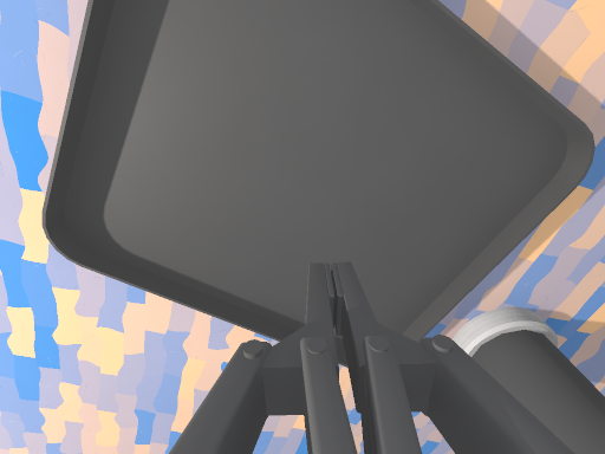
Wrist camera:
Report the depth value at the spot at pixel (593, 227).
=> approx. 23.7 cm
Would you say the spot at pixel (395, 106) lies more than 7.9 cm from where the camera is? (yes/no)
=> yes
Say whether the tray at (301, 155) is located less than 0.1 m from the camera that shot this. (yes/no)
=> no
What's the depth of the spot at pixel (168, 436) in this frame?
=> approx. 34.3 cm
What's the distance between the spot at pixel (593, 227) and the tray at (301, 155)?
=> approx. 23.9 cm
